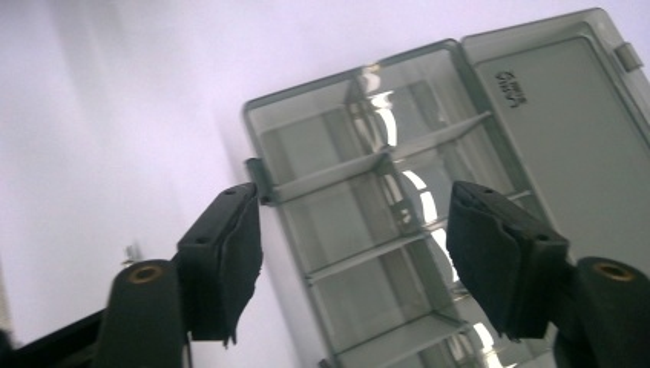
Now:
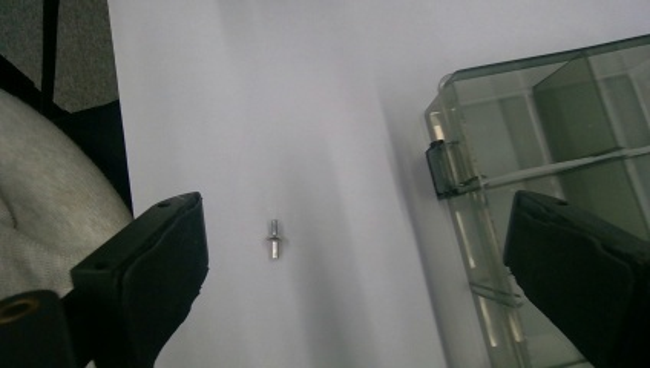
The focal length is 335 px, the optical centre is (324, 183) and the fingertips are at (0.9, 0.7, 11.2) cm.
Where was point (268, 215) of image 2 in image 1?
[123, 243]
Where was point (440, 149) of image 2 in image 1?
[252, 165]
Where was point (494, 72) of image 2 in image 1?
[286, 97]
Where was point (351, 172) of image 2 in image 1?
[195, 192]
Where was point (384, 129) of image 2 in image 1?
[220, 148]
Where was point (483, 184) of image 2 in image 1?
[280, 191]
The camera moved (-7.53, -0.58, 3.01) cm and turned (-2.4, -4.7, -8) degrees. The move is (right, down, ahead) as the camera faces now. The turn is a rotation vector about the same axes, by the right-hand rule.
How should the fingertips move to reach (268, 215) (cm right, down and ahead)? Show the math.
Match in image 1: (123, 243)
Lens distortion: small
With the camera's turn undone = (123, 243) rotated by (2.4, 4.7, 8) degrees = (154, 201)
Disparity in x = 154 - 268 = -114 px
Pixels from centre = 154 - 324 = -170 px
Depth = (focal length × move right - pixels from centre × move ahead) / disparity = (335 × (-7.53) - (-170) × 3.01) / (-114) = (-2522.55 - (-511.7)) / (-114) = -2010.85 / (-114) = 17.6 cm
Right of the camera = (x - centre x) × depth / focal length = (268 - 324) × 17.6 / 335 = -2.9 cm
Down from the camera = (y - centre y) × depth / focal length = (215 - 183) × 17.6 / 335 = 1.7 cm
Offset = (right, down, depth) - fingertips = (-2.9, 1.7, 17.6) - (0.9, 0.7, 11.2) = (-3.8, 1.0, 6.4) cm
Between the fingers? no
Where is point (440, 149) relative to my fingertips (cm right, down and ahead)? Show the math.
Match in image 1: (252, 165)
Lens distortion: small
With the camera's turn undone = (252, 165) rotated by (2.4, 4.7, 8) degrees = (284, 143)
Disparity in x = 284 - 440 = -156 px
Pixels from centre = 284 - 324 = -40 px
Depth = (focal length × move right - pixels from centre × move ahead) / disparity = (335 × (-7.53) - (-40) × 3.01) / (-156) = (-2522.55 - (-120.4)) / (-156) = -2402.15 / (-156) = 15.4 cm
Right of the camera = (x - centre x) × depth / focal length = (440 - 324) × 15.4 / 335 = 5.3 cm
Down from the camera = (y - centre y) × depth / focal length = (149 - 183) × 15.4 / 335 = -1.6 cm
Offset = (right, down, depth) - fingertips = (5.3, -1.6, 15.4) - (0.9, 0.7, 11.2) = (4.4, -2.3, 4.2) cm
Between the fingers? no
